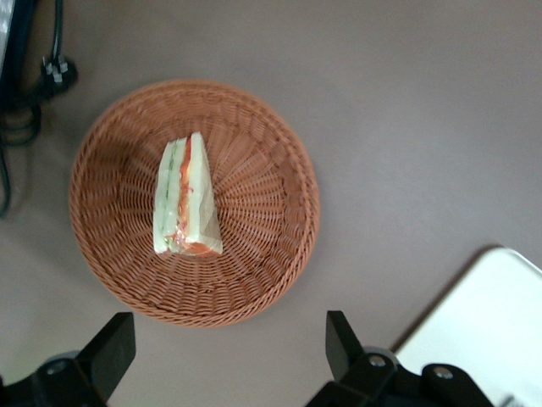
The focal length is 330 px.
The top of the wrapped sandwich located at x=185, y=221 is twelve centimetres above the table.
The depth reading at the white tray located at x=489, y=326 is forty-five centimetres.
